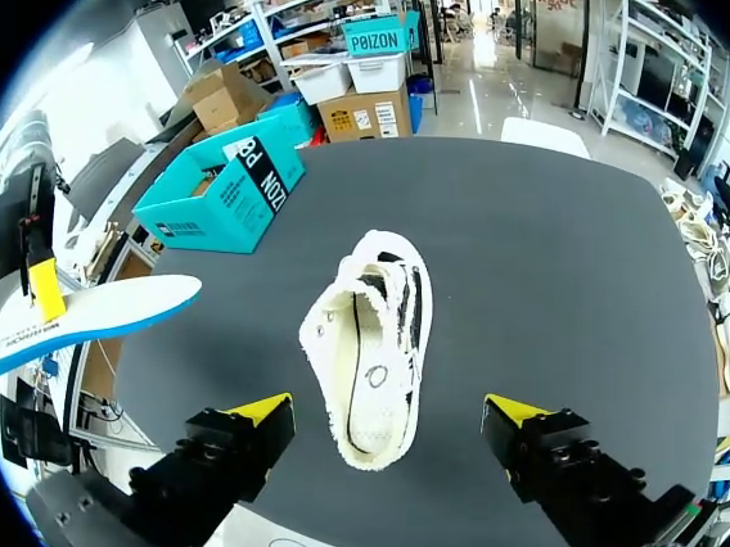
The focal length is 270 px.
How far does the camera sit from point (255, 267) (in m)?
0.42

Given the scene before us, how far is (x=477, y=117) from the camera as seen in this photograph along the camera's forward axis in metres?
1.95

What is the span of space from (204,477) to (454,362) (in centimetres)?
26.4

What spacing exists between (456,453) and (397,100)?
161.5 centimetres

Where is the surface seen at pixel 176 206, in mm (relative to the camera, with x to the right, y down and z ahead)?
(-315, -118, 362)

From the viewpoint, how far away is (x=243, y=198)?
1.296 feet

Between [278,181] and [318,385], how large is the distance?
14.41 inches

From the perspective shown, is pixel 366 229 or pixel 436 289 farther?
pixel 366 229

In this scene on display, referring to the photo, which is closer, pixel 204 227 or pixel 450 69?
pixel 204 227

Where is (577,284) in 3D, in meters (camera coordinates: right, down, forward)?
(0.275, 0.008, 0.273)

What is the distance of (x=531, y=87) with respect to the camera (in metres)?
2.34

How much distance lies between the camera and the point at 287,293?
14.62 inches

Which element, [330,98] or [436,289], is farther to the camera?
[330,98]

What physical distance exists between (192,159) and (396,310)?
2.304 feet

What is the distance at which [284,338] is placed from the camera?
0.33 meters

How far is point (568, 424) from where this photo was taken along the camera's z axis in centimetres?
5.2

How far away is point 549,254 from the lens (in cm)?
30.6
